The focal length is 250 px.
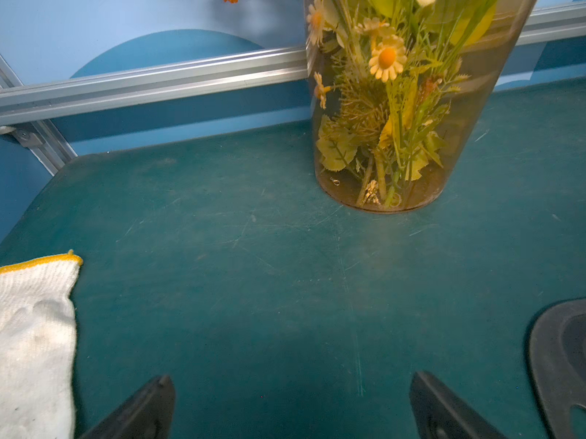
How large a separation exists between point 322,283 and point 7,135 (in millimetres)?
468

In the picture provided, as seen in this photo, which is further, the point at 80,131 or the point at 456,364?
the point at 80,131

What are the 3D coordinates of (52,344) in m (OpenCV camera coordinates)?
(-0.173, 0.084, 0.173)

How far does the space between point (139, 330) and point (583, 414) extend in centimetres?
27.6

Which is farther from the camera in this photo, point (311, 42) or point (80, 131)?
point (80, 131)

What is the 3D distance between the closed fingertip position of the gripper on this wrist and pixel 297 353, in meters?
0.071

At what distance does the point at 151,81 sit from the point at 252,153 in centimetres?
14.7

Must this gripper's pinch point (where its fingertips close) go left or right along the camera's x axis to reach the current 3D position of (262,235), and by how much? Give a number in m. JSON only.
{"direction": "left", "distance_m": 0.030}

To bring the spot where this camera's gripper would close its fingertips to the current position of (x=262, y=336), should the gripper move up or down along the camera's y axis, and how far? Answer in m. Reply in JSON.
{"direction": "down", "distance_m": 0.022}

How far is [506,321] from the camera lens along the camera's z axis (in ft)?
0.523

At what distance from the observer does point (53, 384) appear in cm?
15.6

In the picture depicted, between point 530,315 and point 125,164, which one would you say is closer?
point 530,315

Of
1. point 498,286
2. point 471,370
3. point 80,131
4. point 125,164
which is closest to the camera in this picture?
point 471,370

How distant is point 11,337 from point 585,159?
53.6 centimetres

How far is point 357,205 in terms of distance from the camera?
0.781ft

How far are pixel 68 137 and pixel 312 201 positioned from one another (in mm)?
405

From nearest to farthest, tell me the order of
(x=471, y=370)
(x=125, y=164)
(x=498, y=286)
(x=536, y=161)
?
(x=471, y=370) → (x=498, y=286) → (x=536, y=161) → (x=125, y=164)

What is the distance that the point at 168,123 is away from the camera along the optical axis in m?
0.392

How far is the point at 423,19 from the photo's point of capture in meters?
0.138

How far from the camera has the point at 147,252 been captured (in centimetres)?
23.1

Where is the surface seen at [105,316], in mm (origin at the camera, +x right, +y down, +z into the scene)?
(-147, 72, 190)

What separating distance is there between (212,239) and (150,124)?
0.265m

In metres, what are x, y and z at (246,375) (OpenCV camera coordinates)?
(-0.029, 0.093, 0.152)

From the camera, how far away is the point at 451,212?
22.6cm

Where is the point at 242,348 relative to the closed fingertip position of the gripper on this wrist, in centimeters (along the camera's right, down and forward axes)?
(-3.5, 2.7, 7.1)

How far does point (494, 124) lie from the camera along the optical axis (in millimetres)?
314

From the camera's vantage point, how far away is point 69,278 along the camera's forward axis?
21.4 centimetres
